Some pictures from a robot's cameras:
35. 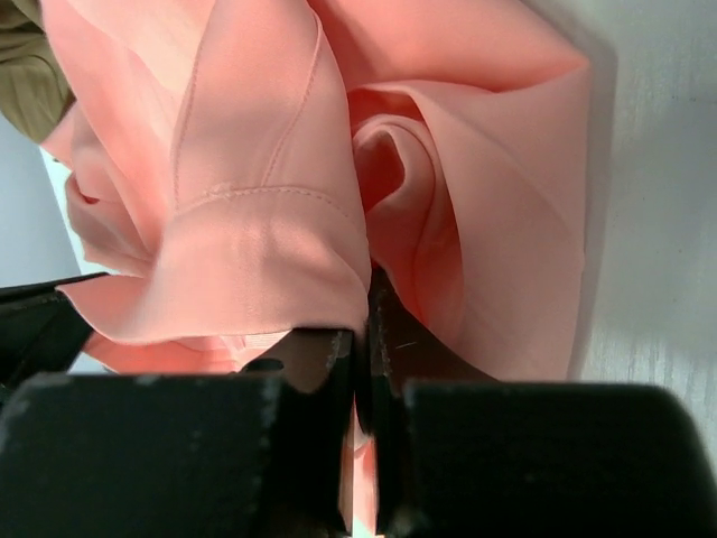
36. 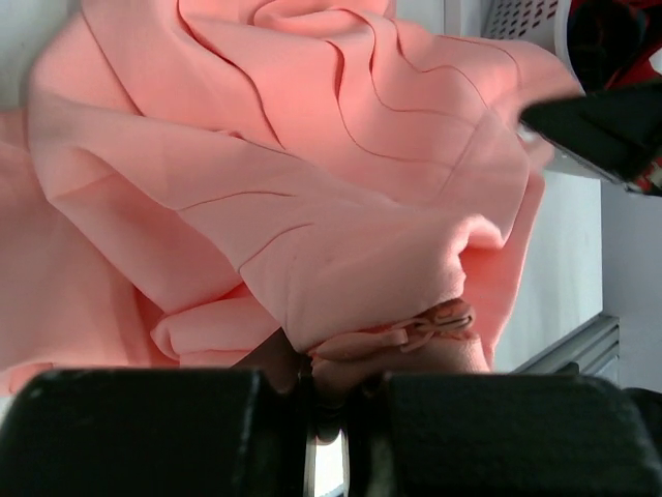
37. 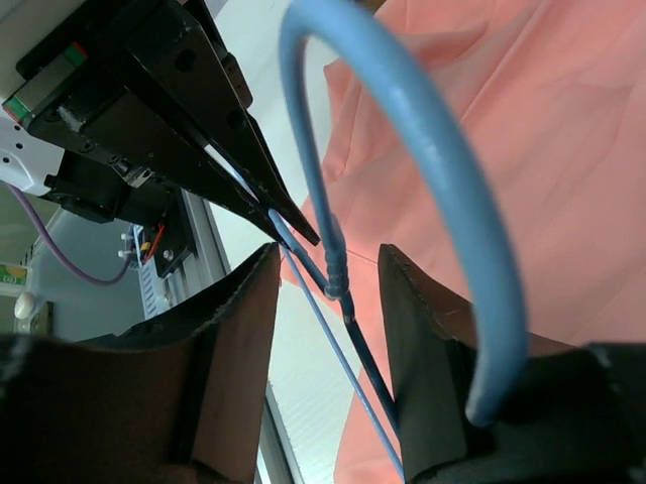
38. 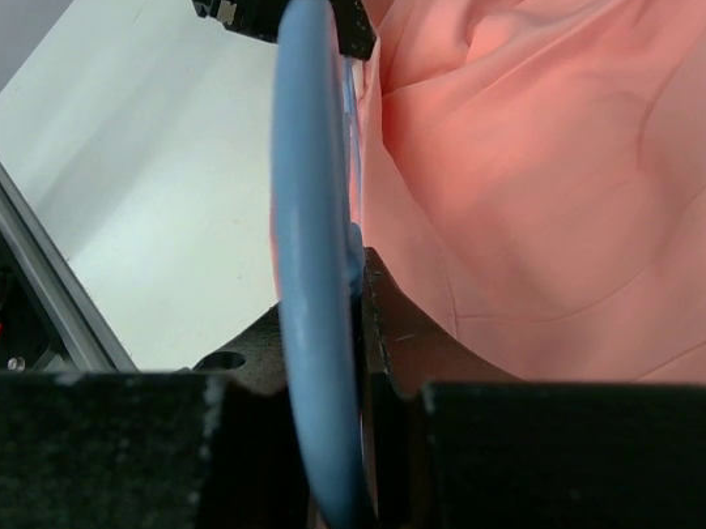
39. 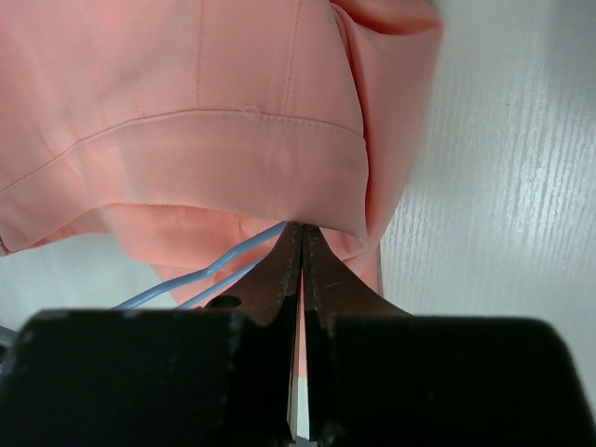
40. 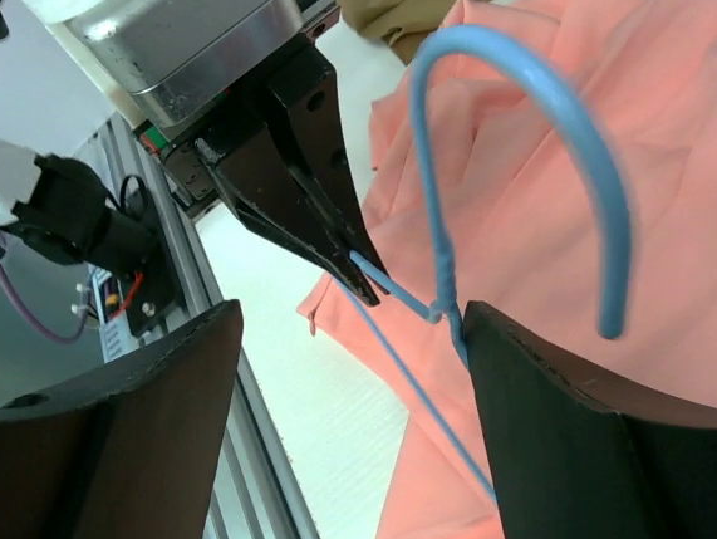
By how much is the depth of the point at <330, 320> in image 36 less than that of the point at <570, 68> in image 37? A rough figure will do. 6 inches
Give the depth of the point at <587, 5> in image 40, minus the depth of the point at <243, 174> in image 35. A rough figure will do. 9 inches
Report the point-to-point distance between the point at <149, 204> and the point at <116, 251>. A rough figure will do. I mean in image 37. 6 inches
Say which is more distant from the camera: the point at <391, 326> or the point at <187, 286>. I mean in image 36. The point at <187, 286>
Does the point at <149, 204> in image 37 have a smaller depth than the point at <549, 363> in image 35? No
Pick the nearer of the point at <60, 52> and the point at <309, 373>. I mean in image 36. The point at <309, 373>
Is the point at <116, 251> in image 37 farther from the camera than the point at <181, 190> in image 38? Yes
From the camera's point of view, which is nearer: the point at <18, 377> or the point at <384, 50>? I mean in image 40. The point at <384, 50>
